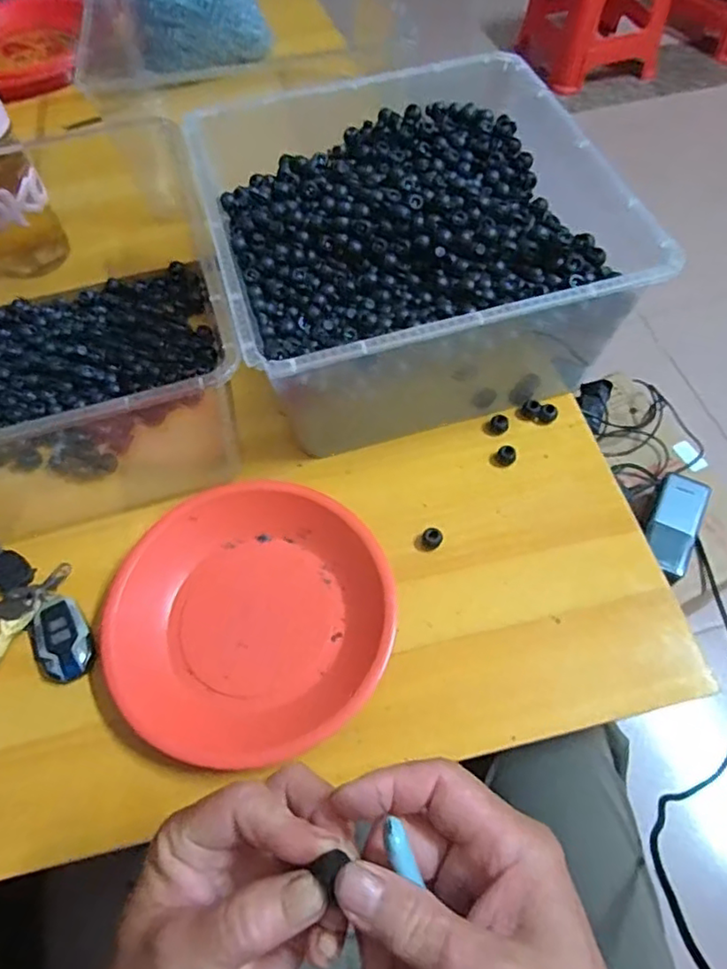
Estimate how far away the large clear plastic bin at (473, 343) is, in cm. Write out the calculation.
Opposite edges: (242, 353), (674, 240)
True span ≈ 37.4 cm
Apparent span = sqrt((674 - 242)^2 + (353 - 240)^2) = 447 px
Focal length ≈ 620 px
Depth = focal length * true span / apparent span = 620 * 37.4 / 447 = 51.9 cm
